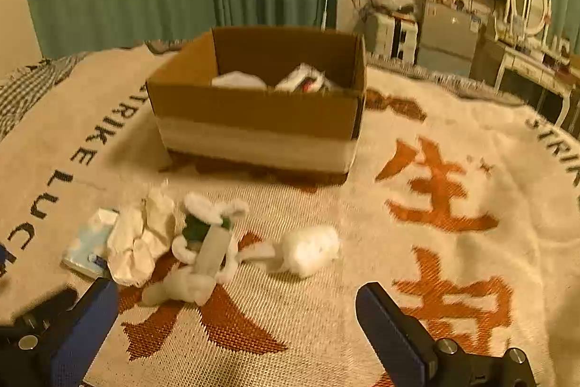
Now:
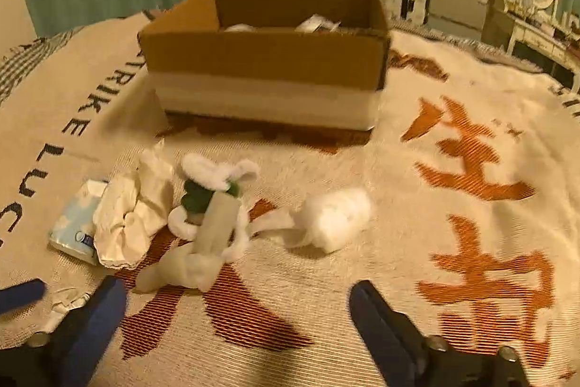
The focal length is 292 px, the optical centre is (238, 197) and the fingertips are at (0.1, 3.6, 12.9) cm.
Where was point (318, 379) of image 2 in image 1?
[292, 377]
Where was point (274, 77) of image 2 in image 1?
[263, 128]
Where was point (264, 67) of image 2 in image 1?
[254, 120]
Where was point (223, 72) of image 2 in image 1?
[219, 122]
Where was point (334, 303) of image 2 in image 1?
[307, 318]
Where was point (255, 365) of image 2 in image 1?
[241, 364]
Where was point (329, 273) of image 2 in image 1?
[303, 294]
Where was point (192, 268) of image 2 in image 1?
[191, 285]
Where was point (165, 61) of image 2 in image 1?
[169, 108]
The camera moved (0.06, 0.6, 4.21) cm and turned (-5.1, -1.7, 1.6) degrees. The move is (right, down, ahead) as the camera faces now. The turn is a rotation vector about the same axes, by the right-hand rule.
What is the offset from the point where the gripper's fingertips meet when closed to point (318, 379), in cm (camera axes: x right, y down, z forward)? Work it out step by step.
Match in image 1: (292, 377)
Lens distortion: large, but it has little effect on this depth
Without the rotation = (292, 377) rotated by (5.1, 1.7, -1.6) degrees = (303, 342)
Disparity in y = 342 - 379 = -37 px
Pixels from centre = 342 - 197 = 145 px
Depth = (focal length * move down - pixels from centre * move ahead) / disparity = (292 * 0.6 - 145 * 4.21) / (-37) = (175.2 - 610.45) / (-37) = -435.25 / (-37) = 11.8 cm
Right of the camera: about 3.9 cm
Down from the camera: about 8.8 cm
From the fingertips = (right, down, depth) - fingertips = (3.9, 8.8, 11.8) - (0.1, 3.6, 12.9) = (3.8, 5.2, -1.1) cm
Between the fingers? no
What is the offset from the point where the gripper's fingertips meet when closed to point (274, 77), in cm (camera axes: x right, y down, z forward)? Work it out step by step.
Match in image 1: (263, 128)
Lens distortion: too large to triangulate
Depth by eye: about 21.5 cm
Right of the camera: about 2.9 cm
Down from the camera: about -9.5 cm
From the fingertips = (right, down, depth) - fingertips = (2.9, -9.5, 21.5) - (0.1, 3.6, 12.9) = (2.8, -13.1, 8.6) cm
Between the fingers? no
